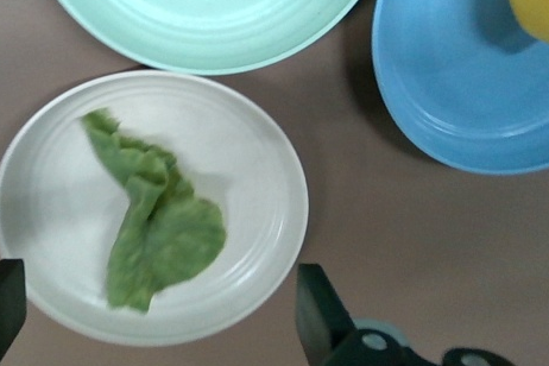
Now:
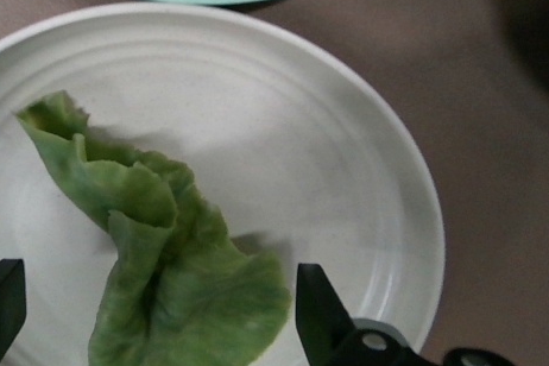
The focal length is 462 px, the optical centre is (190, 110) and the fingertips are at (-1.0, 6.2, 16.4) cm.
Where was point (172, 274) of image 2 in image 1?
[161, 213]
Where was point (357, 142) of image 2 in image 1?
[267, 149]
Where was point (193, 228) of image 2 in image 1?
[175, 188]
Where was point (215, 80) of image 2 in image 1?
[193, 108]
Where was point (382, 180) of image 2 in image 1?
[279, 170]
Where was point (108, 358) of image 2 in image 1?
[121, 258]
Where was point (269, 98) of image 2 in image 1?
[222, 120]
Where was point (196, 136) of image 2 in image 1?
[180, 137]
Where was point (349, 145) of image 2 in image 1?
[264, 150]
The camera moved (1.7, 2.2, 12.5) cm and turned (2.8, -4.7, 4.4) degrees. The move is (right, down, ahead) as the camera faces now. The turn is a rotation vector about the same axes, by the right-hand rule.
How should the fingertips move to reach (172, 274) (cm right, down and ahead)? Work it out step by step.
Match in image 1: (161, 213)
Lens distortion: small
With the camera's turn undone = (161, 213) rotated by (-2.8, 4.7, -4.4) degrees = (208, 237)
Disparity in y = 237 - 274 = -37 px
Pixels from centre = 237 - 110 = 127 px
Depth = (focal length * move down - pixels from centre * move ahead) / disparity = (462 * 2.2 - 127 * 12.5) / (-37) = (1016.4 - 1587.5) / (-37) = -571.1 / (-37) = 15.4 cm
Right of the camera = (x - centre x) * depth / focal length = (172 - 190) * 15.4 / 462 = -0.6 cm
Down from the camera = (y - centre y) * depth / focal length = (274 - 110) * 15.4 / 462 = 5.5 cm
From the fingertips = (right, down, depth) - fingertips = (-0.6, 5.5, 15.4) - (-1.0, 6.2, 16.4) = (0.4, -0.7, -1.0) cm
Would the fingertips close on that exact spot? yes
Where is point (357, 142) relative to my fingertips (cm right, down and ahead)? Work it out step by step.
Match in image 1: (267, 149)
Lens distortion: small
With the camera's turn undone = (267, 149) rotated by (-2.8, 4.7, -4.4) degrees = (311, 165)
Disparity in x = 311 - 357 = -46 px
Pixels from centre = 311 - 190 = 121 px
Depth = (focal length * move right - pixels from centre * move ahead) / disparity = (462 * 1.7 - 121 * 12.5) / (-46) = (785.4 - 1512.5) / (-46) = -727.1 / (-46) = 15.8 cm
Right of the camera = (x - centre x) * depth / focal length = (357 - 190) * 15.8 / 462 = 5.7 cm
Down from the camera = (y - centre y) * depth / focal length = (142 - 110) * 15.8 / 462 = 1.1 cm
From the fingertips = (right, down, depth) - fingertips = (5.7, 1.1, 15.8) - (-1.0, 6.2, 16.4) = (6.7, -5.1, -0.6) cm
Would the fingertips close on that exact spot? no
